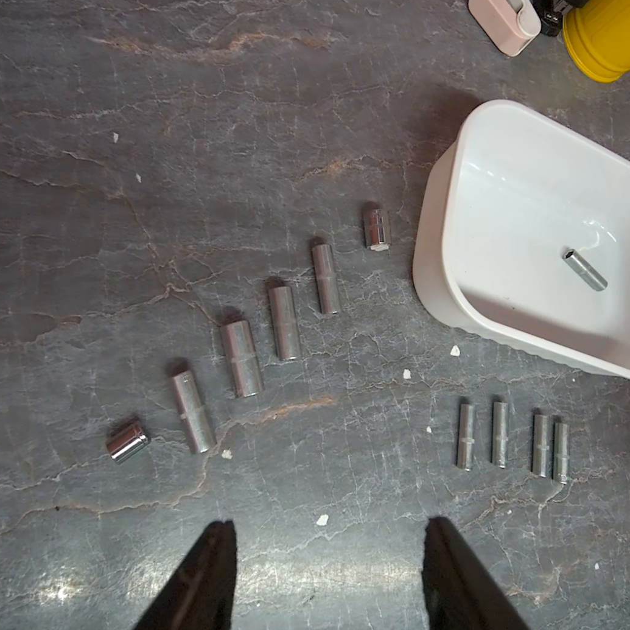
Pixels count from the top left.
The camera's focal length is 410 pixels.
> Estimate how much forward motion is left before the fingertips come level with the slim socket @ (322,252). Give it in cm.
about 22.2 centimeters
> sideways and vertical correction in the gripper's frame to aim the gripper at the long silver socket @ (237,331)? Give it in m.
0.059 meters left, 0.046 meters down
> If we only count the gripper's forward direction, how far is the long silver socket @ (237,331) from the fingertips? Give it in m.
about 0.170 meters
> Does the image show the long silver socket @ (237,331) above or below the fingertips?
above
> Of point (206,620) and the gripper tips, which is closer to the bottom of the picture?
point (206,620)
